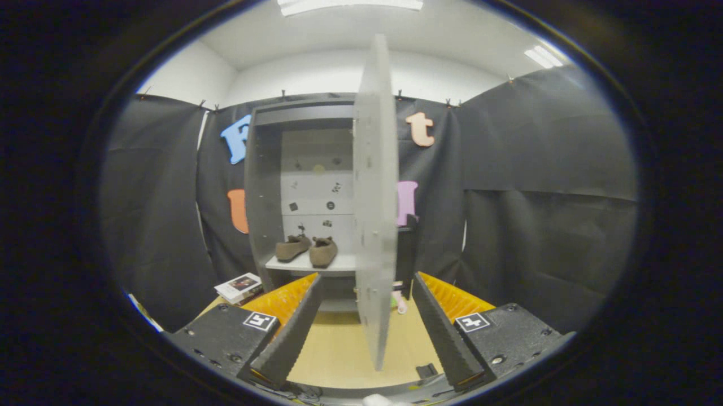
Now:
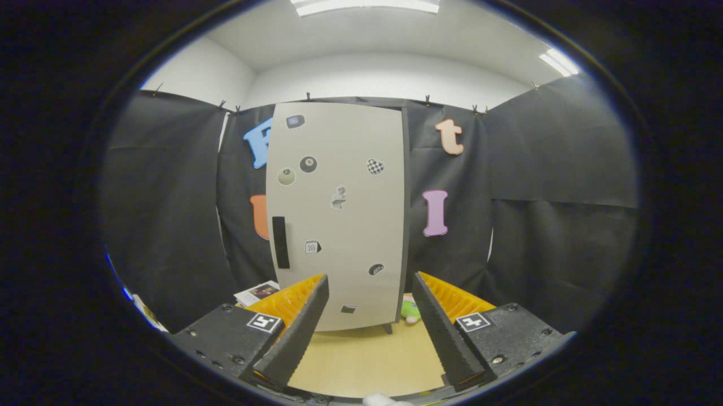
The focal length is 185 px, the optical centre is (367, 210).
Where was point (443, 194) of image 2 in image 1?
[413, 185]
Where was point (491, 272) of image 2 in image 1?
[467, 263]
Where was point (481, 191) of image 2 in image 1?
[452, 182]
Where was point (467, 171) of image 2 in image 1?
[438, 162]
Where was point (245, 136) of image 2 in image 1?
[222, 134]
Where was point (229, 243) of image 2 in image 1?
[209, 238]
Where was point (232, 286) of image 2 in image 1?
[214, 280]
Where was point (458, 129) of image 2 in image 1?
[429, 122]
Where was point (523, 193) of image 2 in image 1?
[495, 183]
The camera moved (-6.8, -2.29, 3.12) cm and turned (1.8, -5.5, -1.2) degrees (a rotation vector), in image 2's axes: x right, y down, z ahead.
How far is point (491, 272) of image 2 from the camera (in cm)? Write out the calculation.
In image 1: (467, 263)
Lens distortion: too large to triangulate
Estimated depth ≈ 101.0 cm
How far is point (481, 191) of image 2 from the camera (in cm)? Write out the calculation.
In image 1: (452, 182)
Lens distortion: too large to triangulate
Estimated depth ≈ 103.6 cm
